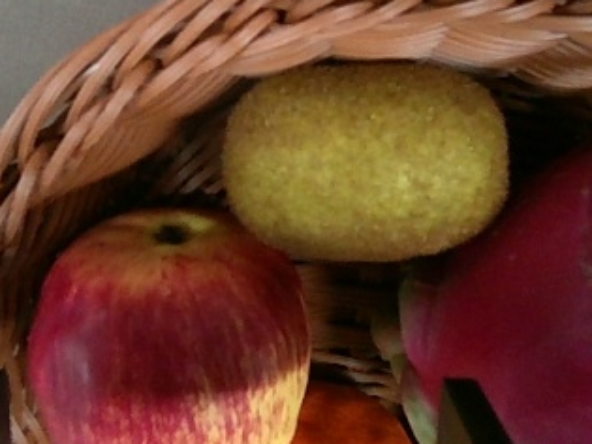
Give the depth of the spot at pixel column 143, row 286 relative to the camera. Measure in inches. Depth: 6.5 in.
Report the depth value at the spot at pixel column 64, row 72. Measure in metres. I'd estimate 0.140 m.
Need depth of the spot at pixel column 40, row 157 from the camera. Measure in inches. Estimated at 5.9 in.
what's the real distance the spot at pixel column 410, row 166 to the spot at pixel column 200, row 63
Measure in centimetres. I'd say 4.8 cm.
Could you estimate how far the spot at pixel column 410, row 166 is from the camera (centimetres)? Somewhere near 15.1 cm.
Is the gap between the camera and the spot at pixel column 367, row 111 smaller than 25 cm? yes
